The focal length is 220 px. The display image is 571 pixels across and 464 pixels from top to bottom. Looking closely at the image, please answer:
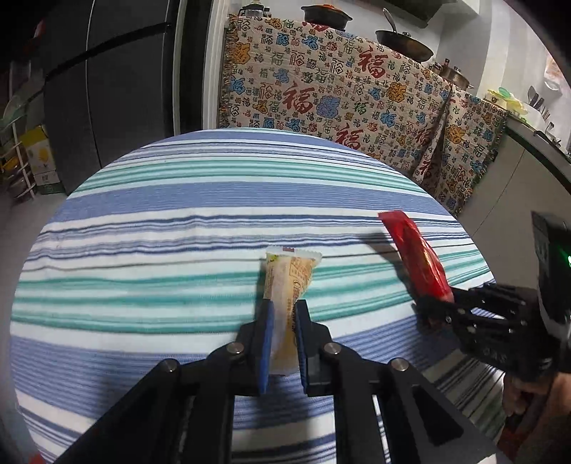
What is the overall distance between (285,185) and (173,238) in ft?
0.504

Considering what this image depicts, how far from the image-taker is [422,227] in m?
0.272

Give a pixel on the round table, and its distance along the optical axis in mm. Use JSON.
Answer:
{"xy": [161, 221], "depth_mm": 194}

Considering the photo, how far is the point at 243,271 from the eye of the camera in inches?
6.84

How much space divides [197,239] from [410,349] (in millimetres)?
208

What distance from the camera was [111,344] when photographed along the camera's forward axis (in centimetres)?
10.8

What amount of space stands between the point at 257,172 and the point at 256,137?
0.471ft

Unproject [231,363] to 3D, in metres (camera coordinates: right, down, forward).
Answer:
(-0.018, 0.042, 0.069)

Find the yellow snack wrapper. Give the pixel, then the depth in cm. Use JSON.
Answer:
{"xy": [291, 277], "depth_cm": 13.0}

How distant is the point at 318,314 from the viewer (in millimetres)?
159

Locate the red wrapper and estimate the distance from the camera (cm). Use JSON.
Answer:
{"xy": [418, 256], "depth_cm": 19.5}

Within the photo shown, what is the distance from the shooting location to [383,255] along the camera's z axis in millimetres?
216

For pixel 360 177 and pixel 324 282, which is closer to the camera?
pixel 324 282

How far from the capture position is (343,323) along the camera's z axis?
0.157 meters

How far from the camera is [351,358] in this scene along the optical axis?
0.235 ft

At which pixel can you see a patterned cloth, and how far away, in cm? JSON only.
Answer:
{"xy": [339, 92], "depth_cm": 66.0}

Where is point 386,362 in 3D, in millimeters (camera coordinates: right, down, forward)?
(80, 88, 137)

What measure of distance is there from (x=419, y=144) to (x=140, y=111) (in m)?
1.222

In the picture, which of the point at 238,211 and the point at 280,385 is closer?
the point at 280,385

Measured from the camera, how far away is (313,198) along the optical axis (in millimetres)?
262

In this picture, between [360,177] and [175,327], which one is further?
[360,177]
